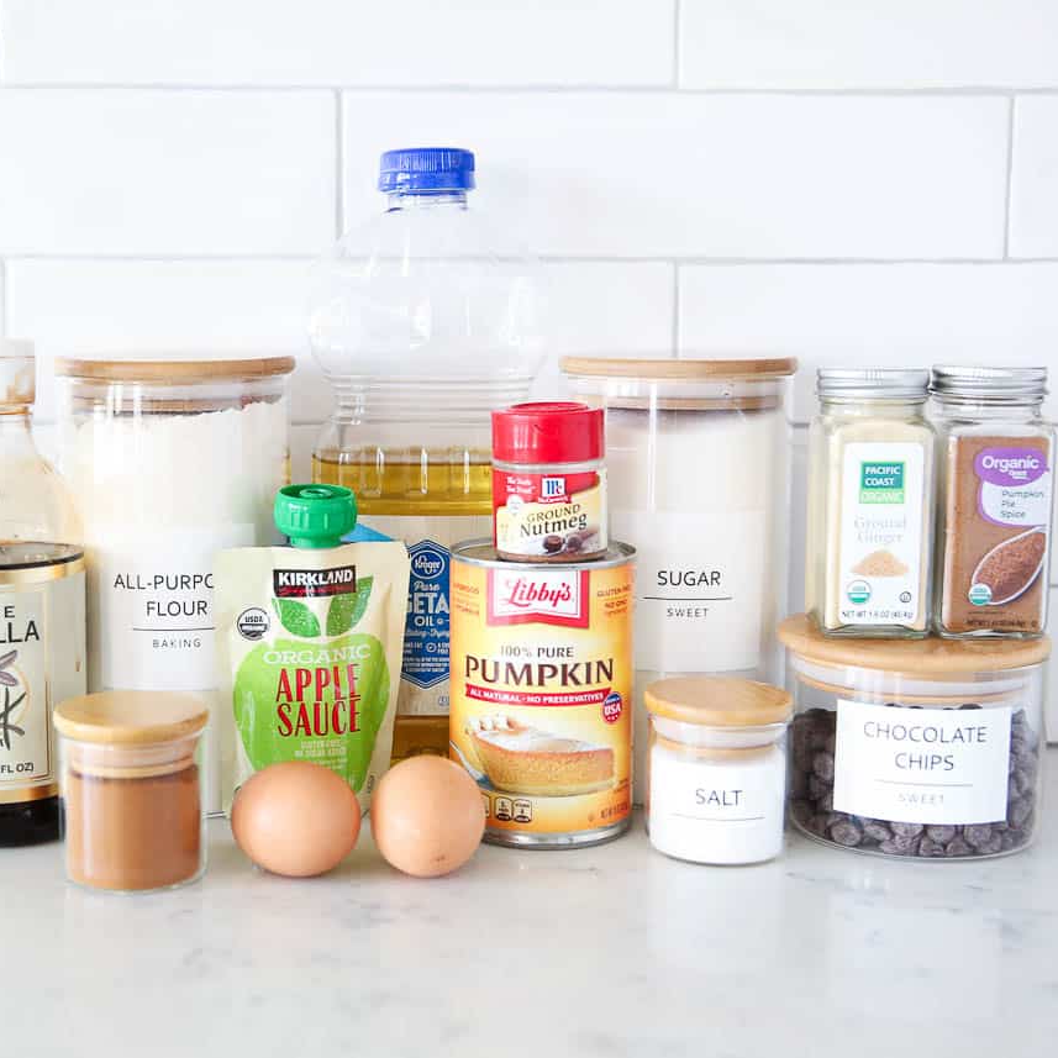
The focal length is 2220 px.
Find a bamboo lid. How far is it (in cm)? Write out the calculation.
Pixel: (912, 652)
Endpoints: (783, 641), (1046, 658)
Size in the image = sqrt((1046 - 783)^2 + (658 - 641)^2) = 264 px
True size ≈ 10.3 cm
Depth = focal length * true size / size in the image = 2220 * 10.3 / 264 = 86.6 cm
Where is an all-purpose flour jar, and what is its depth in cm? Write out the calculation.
Pixel: (170, 509)
Endpoints: (184, 362), (206, 801)
Size in the image = sqrt((206 - 184)^2 + (801 - 362)^2) = 440 px
True size ≈ 17.9 cm
Depth = focal length * true size / size in the image = 2220 * 17.9 / 440 = 90.3 cm
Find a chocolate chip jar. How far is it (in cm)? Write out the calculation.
Pixel: (916, 742)
Endpoints: (791, 722), (1040, 763)
Size in the image = sqrt((1040 - 791)^2 + (763 - 722)^2) = 252 px
True size ≈ 9.9 cm
Depth = focal length * true size / size in the image = 2220 * 9.9 / 252 = 87.2 cm
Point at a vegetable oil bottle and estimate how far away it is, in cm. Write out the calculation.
Pixel: (424, 391)
Endpoints: (415, 752), (429, 147)
Size in the image = sqrt((429 - 415)^2 + (752 - 147)^2) = 605 px
True size ≈ 27.4 cm
Depth = focal length * true size / size in the image = 2220 * 27.4 / 605 = 100.5 cm
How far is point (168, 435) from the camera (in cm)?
89.5
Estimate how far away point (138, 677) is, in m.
0.909
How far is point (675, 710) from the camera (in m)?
0.861
